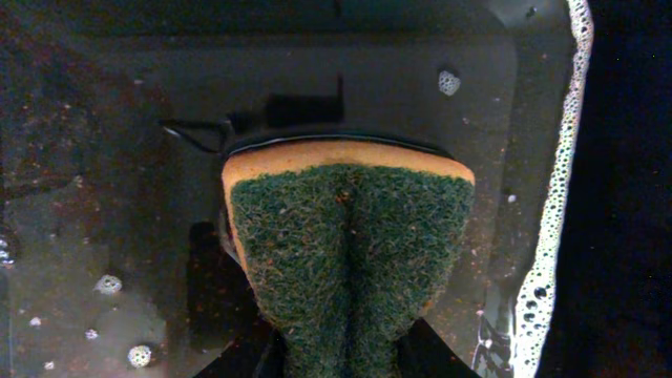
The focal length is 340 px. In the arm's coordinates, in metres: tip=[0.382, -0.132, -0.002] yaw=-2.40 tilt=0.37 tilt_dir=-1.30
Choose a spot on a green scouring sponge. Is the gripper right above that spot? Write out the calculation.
Green scouring sponge: at (349, 209)
Going straight down, the gripper lands at: (335, 310)
Offset right in the picture ≈ 0.001 m
Offset up in the picture ≈ 0.032 m
Picture right, in the arm's axes = (cos(yaw), sin(yaw)) = (cos(-2.40), sin(-2.40)) = (-0.737, -0.675)
Picture up, in the arm's axes = (-sin(yaw), cos(yaw)) = (0.675, -0.737)
Move = offset right × picture right + offset up × picture up = 0.001 × (-0.737, -0.675) + 0.032 × (0.675, -0.737) = (0.021, -0.024) m
New position = tip + move = (0.382, -0.132) + (0.021, -0.024) = (0.403, -0.156) m
Distance to move = √(0.021² + (-0.024)²) = 0.032 m
Lined up (within 0.02 m)? 0.032 ≥ 0.02, so no
